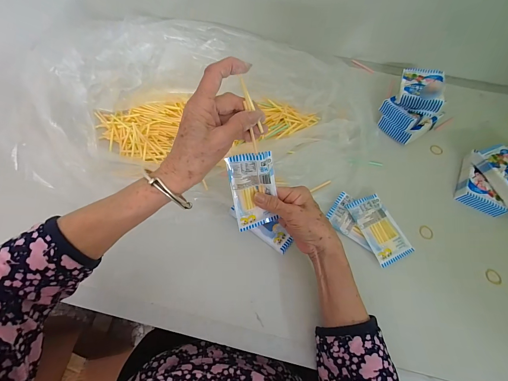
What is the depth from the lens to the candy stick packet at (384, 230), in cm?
40.3
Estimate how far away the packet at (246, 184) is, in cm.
34.0
